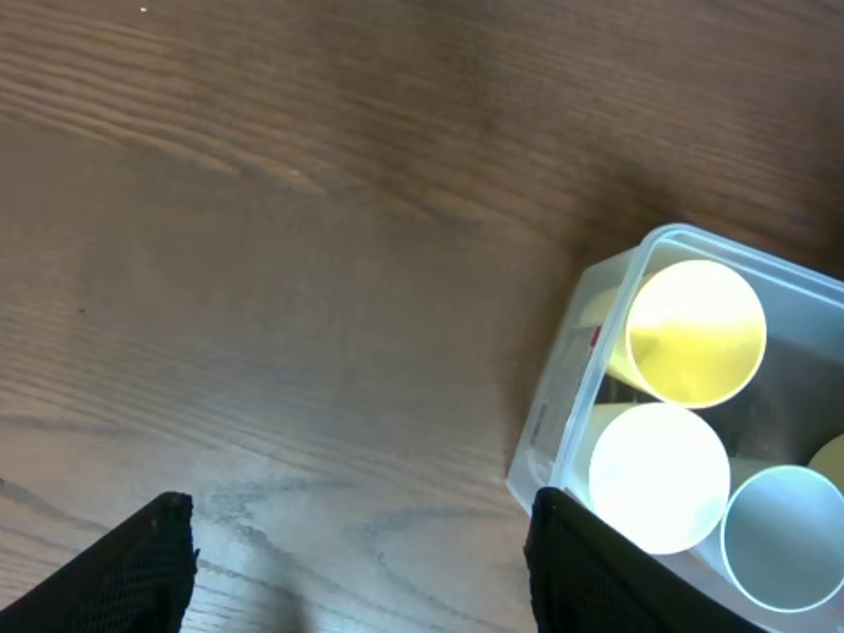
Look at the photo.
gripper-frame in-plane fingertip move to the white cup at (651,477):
15.8 centimeters right, 13.3 centimeters down
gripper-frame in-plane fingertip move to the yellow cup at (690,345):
19.7 centimeters right, 8.6 centimeters down
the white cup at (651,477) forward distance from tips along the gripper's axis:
15.9 centimeters
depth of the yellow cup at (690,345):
32.7 centimeters
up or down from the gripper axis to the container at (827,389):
down
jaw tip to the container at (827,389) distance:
44.3 centimeters
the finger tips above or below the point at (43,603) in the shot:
above
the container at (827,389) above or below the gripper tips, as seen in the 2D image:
above
